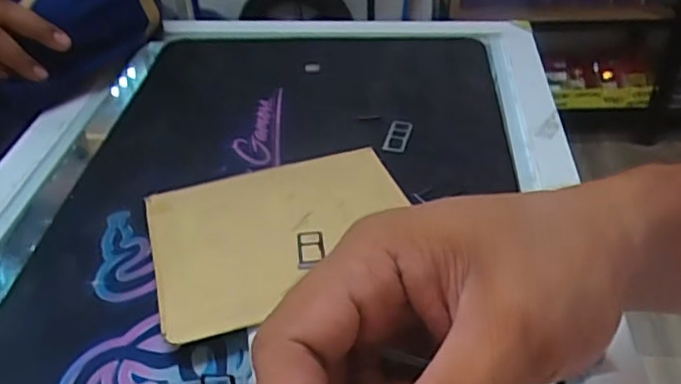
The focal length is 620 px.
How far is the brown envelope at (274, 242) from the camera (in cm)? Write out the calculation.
Endpoints: (153, 264), (410, 203)
Physical span ≈ 16.4 cm
Span in pixels = √((410 − 153)² + (264 − 203)²) = 264 px
Distance from the camera = focal length × physical span / span in pixels = 620 × 16.4 / 264 = 38.5 cm
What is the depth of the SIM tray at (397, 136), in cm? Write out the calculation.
Endpoints: (404, 121), (392, 152)
Physical span ≈ 2.6 cm
Span in pixels = √((404 − 392)² + (152 − 121)²) = 33 px
Distance from the camera = focal length × physical span / span in pixels = 620 × 2.6 / 33 = 48.8 cm
